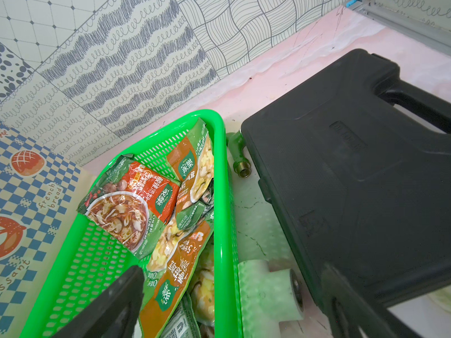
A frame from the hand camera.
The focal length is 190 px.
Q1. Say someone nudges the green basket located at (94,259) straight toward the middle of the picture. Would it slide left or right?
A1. right

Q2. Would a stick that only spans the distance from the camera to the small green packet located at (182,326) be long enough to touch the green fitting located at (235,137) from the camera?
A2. no

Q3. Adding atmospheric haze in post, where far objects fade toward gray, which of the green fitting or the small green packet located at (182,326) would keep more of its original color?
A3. the small green packet

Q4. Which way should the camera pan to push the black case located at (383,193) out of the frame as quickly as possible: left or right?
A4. left

